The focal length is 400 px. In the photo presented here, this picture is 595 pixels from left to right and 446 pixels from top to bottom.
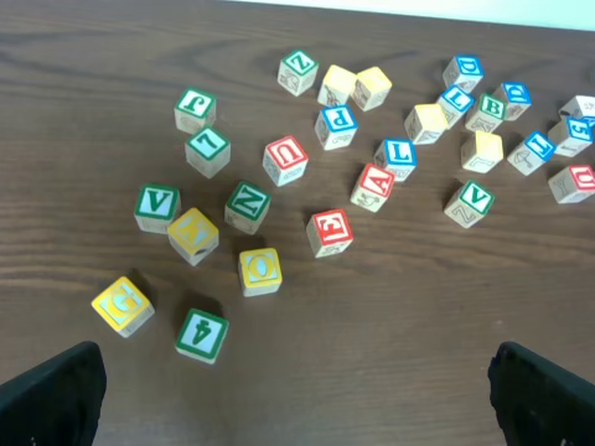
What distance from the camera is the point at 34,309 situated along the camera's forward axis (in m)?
0.304

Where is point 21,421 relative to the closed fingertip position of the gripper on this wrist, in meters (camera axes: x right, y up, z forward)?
(-0.046, 0.000, -0.027)

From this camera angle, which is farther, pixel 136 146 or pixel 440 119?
pixel 440 119

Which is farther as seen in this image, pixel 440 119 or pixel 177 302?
pixel 440 119

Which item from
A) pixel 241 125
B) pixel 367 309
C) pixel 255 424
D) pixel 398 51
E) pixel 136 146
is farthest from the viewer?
pixel 398 51

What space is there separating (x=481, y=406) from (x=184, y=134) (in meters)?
0.362

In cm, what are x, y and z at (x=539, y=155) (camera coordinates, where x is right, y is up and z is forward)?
(25.6, 7.1, 42.5)

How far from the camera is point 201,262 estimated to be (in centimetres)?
34.3

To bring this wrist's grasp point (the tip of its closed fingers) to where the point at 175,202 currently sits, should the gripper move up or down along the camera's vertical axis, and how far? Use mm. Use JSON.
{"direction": "up", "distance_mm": 51}

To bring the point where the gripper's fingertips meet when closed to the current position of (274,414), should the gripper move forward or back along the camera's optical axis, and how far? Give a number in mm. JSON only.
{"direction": "forward", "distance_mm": 209}

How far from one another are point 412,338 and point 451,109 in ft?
0.817

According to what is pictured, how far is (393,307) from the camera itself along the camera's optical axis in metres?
0.357

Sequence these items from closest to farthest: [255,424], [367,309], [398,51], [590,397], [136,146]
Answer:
[590,397]
[255,424]
[367,309]
[136,146]
[398,51]

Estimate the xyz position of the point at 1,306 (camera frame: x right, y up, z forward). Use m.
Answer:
(-0.224, -0.063, 0.300)

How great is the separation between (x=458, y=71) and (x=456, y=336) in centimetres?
29.6

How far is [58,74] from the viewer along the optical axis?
0.396m

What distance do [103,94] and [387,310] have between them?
0.342 metres

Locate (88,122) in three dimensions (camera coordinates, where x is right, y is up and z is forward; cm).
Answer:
(-19.9, 9.6, 38.0)

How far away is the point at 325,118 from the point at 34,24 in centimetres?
32.3

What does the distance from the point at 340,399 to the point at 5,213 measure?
31.3 cm

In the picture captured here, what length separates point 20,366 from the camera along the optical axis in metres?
0.287

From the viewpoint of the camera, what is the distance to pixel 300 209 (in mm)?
381

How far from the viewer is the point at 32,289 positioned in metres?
0.309

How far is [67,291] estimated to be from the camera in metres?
0.313

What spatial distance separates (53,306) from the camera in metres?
0.307

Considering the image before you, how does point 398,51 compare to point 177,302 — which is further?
point 398,51

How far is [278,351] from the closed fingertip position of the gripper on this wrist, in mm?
240
